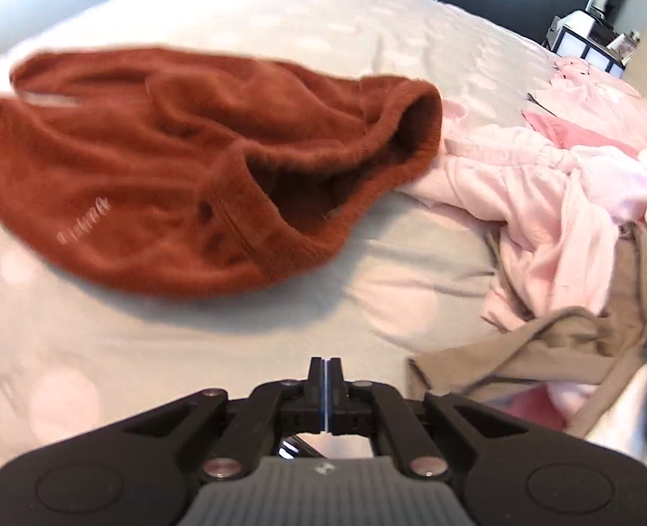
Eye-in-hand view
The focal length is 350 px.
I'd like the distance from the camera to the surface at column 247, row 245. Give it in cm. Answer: 23.3 cm.
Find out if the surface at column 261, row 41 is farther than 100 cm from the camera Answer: No.
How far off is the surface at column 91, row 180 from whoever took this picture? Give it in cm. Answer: 29.4 cm.
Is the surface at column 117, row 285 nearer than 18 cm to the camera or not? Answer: No.
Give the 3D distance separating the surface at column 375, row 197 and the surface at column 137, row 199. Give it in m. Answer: 0.216 m.
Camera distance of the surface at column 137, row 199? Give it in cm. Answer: 29.2 cm.
